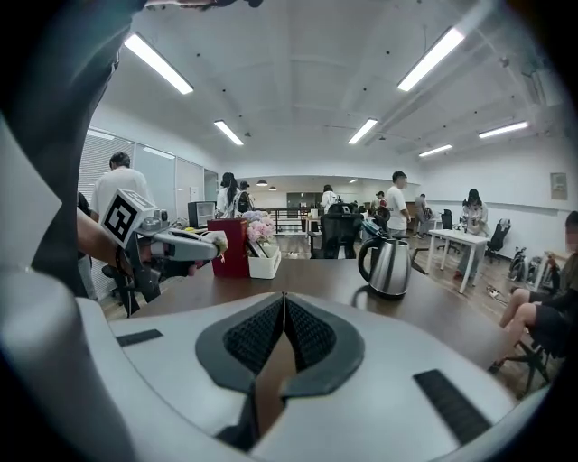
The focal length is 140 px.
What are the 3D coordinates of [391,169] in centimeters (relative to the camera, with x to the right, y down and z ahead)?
(393.8, -221.4, 416.5)

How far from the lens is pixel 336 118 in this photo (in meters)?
3.189

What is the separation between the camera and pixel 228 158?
14.745 ft

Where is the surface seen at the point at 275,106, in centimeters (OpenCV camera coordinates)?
(-29.0, -319.8, 286.2)

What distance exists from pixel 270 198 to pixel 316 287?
5118 mm

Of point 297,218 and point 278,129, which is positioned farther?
point 297,218

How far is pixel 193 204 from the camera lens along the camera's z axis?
7.009ft

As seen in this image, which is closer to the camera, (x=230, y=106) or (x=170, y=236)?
(x=170, y=236)

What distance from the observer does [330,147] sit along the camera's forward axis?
426.0 cm

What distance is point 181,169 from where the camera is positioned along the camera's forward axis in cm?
271.0

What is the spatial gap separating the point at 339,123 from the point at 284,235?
4.208m

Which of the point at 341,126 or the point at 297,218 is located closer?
the point at 341,126

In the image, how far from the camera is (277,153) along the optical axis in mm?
4395

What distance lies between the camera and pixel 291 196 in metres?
5.342

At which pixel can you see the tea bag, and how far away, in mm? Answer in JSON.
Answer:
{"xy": [218, 242], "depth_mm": 216}

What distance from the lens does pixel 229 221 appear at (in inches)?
22.82

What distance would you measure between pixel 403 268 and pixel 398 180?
2001mm

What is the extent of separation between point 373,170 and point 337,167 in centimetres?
140.3
